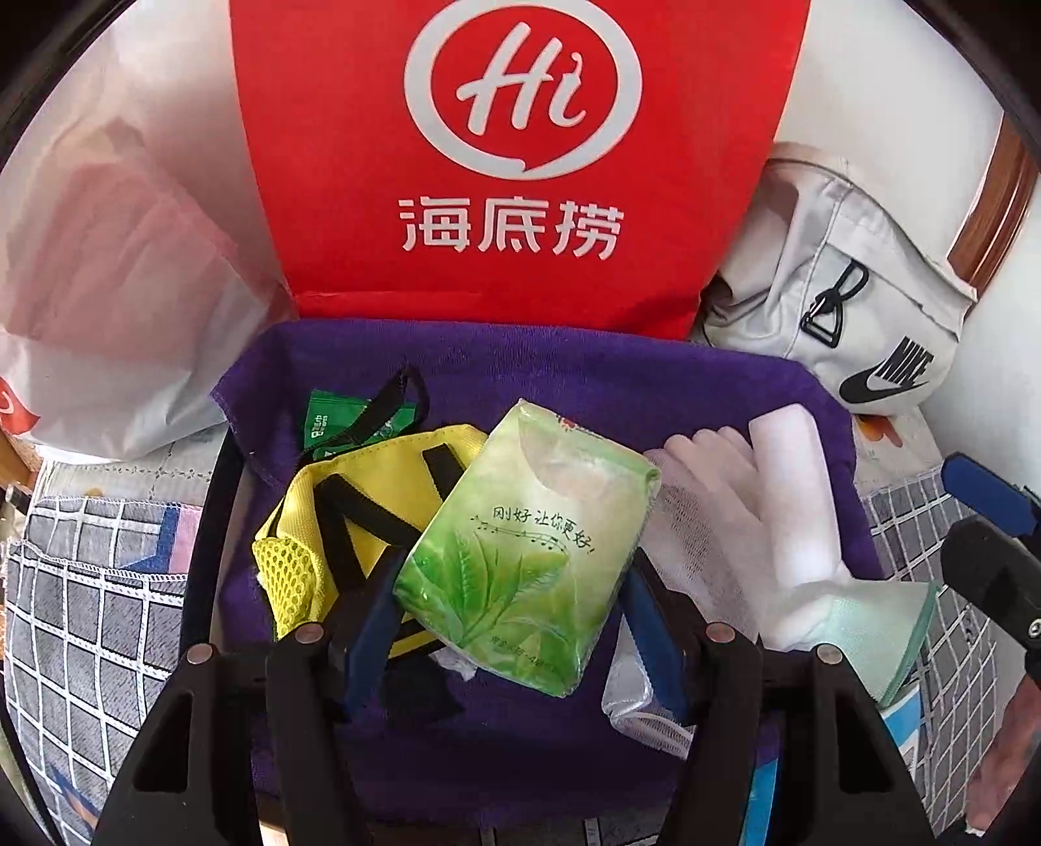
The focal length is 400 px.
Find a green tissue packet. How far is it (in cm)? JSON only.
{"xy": [514, 574], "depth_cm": 10.0}
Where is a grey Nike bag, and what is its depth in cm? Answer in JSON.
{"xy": [822, 280], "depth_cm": 17.9}
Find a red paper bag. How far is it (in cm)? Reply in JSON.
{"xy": [561, 163], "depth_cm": 12.6}
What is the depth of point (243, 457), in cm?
15.5
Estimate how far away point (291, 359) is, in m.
0.179
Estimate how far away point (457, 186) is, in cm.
13.4
